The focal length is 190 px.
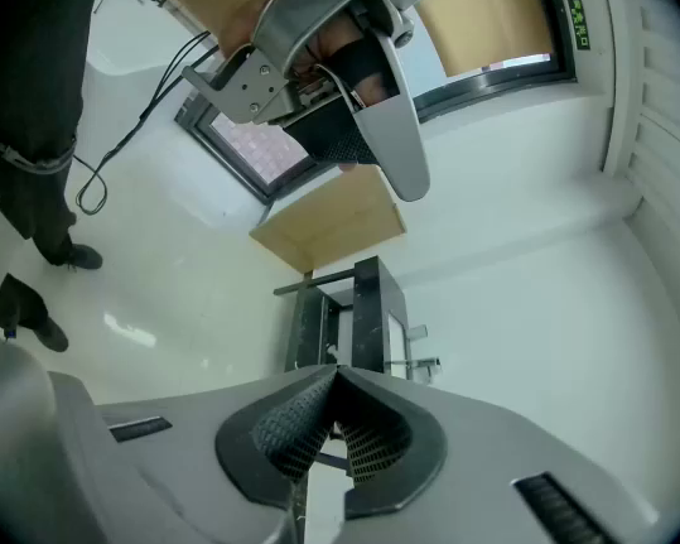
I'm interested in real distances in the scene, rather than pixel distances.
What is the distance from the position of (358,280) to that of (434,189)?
0.86m

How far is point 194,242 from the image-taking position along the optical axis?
3.972 ft

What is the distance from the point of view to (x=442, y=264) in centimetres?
128.3

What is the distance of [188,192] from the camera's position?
1221 millimetres

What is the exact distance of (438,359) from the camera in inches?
43.25

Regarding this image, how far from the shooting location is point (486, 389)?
35.42 inches

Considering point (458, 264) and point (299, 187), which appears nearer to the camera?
point (458, 264)

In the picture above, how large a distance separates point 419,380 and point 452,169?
1.45m

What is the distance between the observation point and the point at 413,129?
8.5 cm

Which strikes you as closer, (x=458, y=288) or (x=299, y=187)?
(x=458, y=288)

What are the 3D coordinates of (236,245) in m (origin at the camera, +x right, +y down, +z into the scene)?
(-0.889, -0.225, 1.511)

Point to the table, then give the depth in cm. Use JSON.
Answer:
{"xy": [366, 312], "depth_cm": 104.0}

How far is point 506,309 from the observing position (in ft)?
3.46

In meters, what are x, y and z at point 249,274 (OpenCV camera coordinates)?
(-0.780, 0.024, 1.546)

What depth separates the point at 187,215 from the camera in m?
1.19

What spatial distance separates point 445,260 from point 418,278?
0.25 meters

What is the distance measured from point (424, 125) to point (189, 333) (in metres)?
2.25
